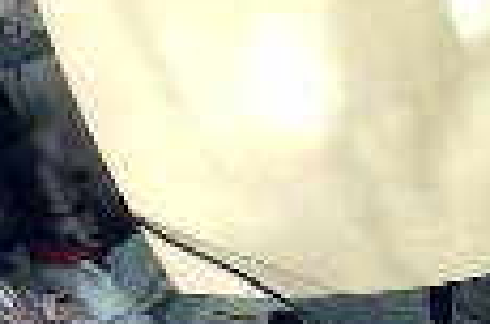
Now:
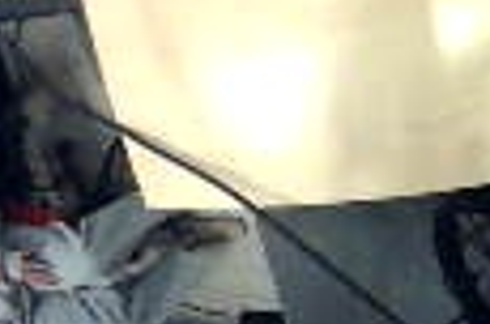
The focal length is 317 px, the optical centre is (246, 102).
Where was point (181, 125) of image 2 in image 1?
[201, 234]
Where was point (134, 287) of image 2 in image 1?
[167, 312]
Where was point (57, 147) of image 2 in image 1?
[72, 176]
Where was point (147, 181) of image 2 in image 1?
[175, 272]
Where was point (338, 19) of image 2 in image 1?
[343, 156]
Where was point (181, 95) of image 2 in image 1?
[197, 212]
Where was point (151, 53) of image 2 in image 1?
[163, 175]
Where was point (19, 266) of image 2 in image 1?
[55, 308]
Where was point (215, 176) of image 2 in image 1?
[238, 272]
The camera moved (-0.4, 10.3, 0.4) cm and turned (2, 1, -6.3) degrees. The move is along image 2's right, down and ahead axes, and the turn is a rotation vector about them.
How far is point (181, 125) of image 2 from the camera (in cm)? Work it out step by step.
Same point in image 1: (201, 234)
Lens distortion: too large to triangulate
Depth by eye: about 26.2 cm
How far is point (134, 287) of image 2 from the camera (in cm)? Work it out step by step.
Same point in image 1: (167, 312)
Lens distortion: too large to triangulate
Depth by eye: about 94.0 cm
